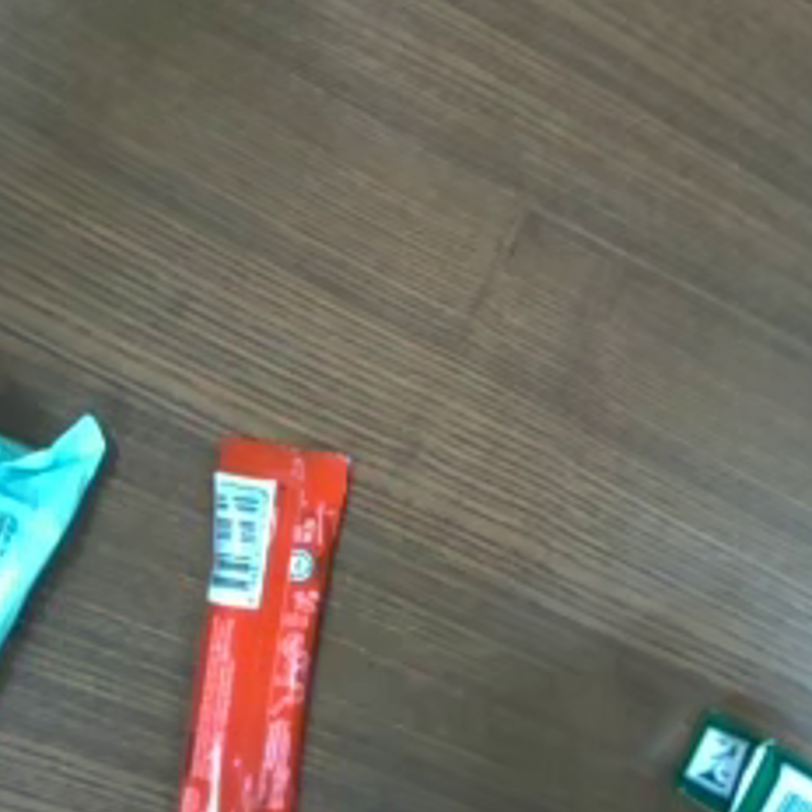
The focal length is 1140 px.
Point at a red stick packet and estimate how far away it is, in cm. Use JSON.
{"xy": [281, 488], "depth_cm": 29.6}
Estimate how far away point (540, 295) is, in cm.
33.7
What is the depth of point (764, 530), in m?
0.35
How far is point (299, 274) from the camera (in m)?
0.31
